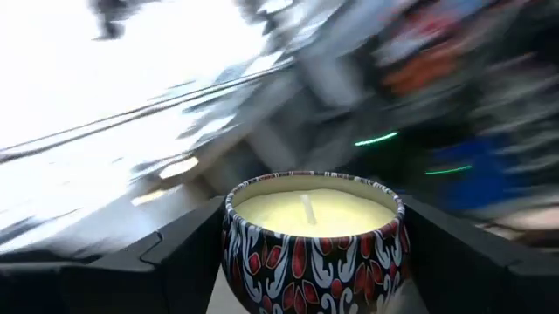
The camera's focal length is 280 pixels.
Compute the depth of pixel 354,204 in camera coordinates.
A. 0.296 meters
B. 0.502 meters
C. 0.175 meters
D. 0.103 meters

D

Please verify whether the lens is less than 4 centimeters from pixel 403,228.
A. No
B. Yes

A

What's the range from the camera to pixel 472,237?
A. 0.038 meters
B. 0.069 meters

B

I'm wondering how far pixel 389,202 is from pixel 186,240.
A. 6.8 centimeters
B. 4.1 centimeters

A

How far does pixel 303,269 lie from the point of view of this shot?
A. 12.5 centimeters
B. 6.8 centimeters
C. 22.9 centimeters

B

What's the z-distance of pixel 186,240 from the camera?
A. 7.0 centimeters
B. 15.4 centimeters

A

